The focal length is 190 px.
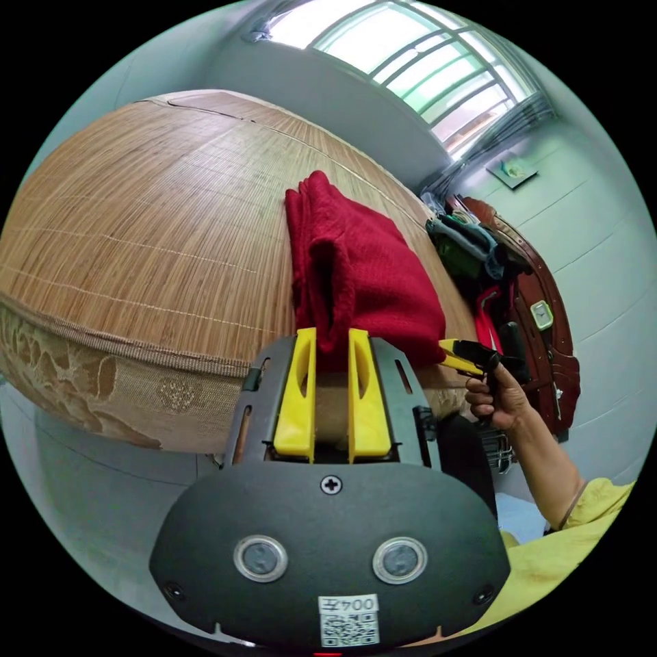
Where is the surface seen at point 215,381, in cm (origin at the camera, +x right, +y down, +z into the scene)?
(-11.4, 4.6, 17.0)

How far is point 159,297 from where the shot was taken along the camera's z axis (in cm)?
15.0

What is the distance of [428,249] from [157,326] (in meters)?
1.039

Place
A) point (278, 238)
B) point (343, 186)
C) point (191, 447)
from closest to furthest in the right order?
point (191, 447), point (278, 238), point (343, 186)

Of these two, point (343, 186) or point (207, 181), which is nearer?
point (207, 181)

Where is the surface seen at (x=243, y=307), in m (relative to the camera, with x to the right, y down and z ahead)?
(-0.098, -0.032, 0.207)

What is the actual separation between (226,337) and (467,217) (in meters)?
1.754

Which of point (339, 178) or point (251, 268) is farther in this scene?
point (339, 178)

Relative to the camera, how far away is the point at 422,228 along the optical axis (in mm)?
972

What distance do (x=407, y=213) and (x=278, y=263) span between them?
3.244 feet

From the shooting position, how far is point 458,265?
88.0cm

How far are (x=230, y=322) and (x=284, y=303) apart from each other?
0.242 ft

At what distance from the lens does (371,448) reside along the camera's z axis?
6.3 cm

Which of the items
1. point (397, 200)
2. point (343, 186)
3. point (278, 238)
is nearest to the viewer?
point (278, 238)

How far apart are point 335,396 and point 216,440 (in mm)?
156

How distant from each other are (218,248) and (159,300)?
10.2 cm

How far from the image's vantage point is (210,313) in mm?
182

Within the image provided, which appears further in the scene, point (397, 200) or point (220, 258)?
point (397, 200)

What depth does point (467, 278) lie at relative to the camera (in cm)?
93.3

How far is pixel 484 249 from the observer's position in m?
0.798

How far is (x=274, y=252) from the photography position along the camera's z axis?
261mm

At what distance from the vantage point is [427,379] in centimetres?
35.5

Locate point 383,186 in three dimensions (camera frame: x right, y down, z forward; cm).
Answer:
(30.6, -84.7, 88.5)
